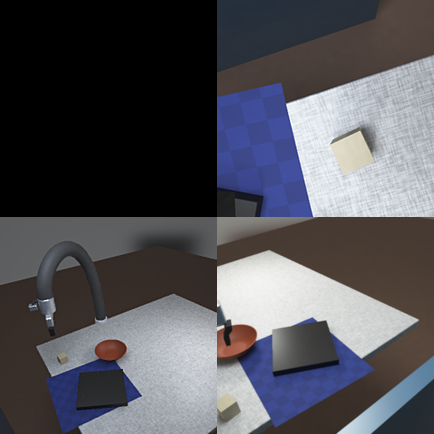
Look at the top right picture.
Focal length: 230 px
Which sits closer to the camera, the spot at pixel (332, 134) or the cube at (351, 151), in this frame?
The cube at (351, 151).
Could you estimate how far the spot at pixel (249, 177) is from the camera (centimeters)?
37.2 cm.
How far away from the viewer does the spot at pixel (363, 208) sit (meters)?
0.350 m.
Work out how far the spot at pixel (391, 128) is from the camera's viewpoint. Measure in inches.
13.4 in.
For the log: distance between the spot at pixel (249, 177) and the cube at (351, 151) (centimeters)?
17.4 cm.
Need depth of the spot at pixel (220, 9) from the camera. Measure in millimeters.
702 mm.
